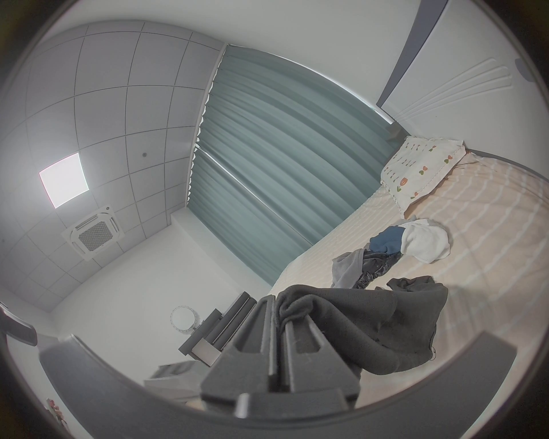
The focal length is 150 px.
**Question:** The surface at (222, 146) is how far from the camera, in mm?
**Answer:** About 2004 mm.

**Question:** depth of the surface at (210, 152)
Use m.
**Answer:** The depth is 2.166 m.

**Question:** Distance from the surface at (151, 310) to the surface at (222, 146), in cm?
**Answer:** approx 319.2 cm

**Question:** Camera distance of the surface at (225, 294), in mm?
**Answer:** 2851 mm, roughly.

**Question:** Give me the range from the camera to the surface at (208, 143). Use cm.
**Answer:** I'd estimate 209.9 cm.

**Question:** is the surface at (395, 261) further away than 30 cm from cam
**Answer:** Yes

